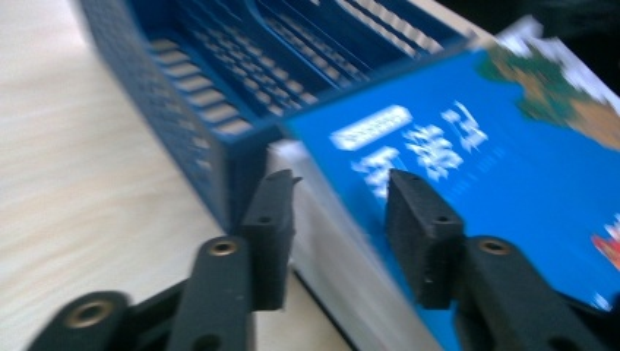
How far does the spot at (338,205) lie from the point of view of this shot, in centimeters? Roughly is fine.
14

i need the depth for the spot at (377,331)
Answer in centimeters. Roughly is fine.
15

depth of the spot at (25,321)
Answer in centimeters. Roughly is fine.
17

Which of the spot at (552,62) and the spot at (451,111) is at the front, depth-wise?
spot at (451,111)

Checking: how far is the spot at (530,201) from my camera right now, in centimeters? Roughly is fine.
16

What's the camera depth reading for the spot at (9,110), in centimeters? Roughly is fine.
25

